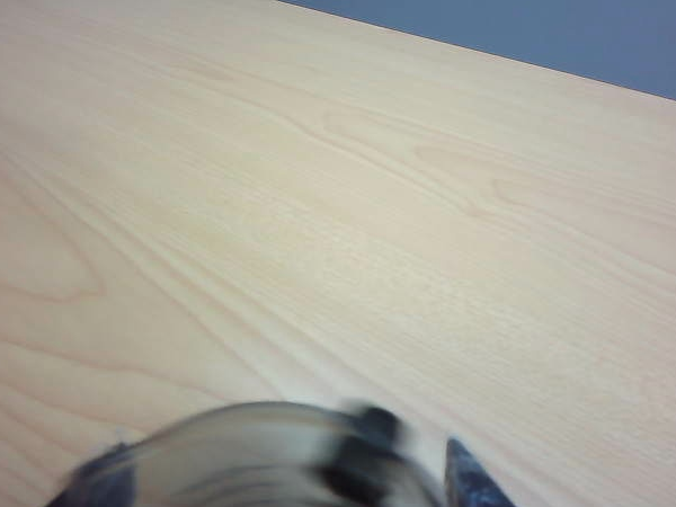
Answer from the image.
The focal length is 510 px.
Question: The spot at [519, 348] is how far from the camera? Tell me briefly.
Answer: About 182mm from the camera.

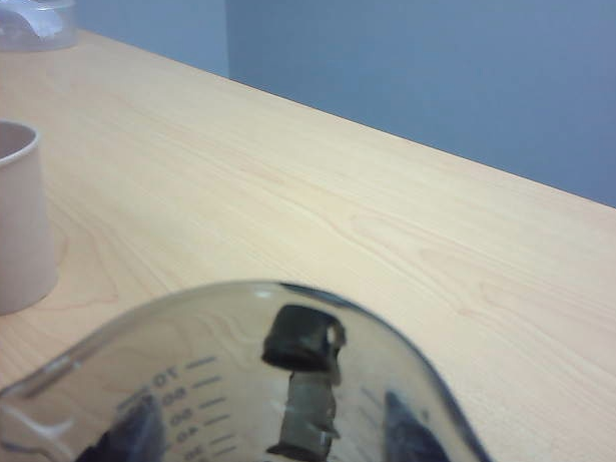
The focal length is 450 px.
Question: The spot at [513, 56] is how far from the camera? Tell me briefly.
Answer: About 1317mm from the camera.

